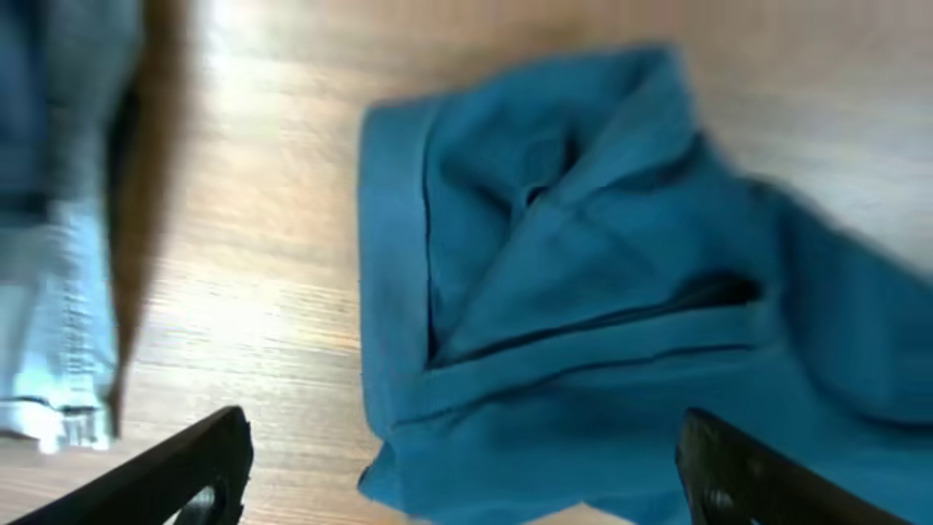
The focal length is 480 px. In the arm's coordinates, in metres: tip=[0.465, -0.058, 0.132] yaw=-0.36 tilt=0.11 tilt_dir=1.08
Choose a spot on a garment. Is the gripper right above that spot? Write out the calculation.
Garment: at (607, 286)
Spot straight below the gripper: (461, 244)
Offset right in the picture: about 0.063 m
Offset up in the picture: about -0.014 m
Picture right, in the arm's axes = (cos(yaw), sin(yaw)) = (cos(-0.36), sin(-0.36)) = (0.936, -0.352)
Picture up, in the arm's axes = (-sin(yaw), cos(yaw)) = (0.352, 0.936)
Move = offset right * picture right + offset up * picture up = 0.063 * (0.936, -0.352) + (-0.014) * (0.352, 0.936) = (0.054, -0.035) m
Target = tip + move = (0.465, -0.058) + (0.054, -0.035) = (0.519, -0.093) m
Length of the move = sqrt(0.054^2 + (-0.035)^2) = 0.064 m
Lined up (within 0.02 m)? 0.064 >= 0.02, so no
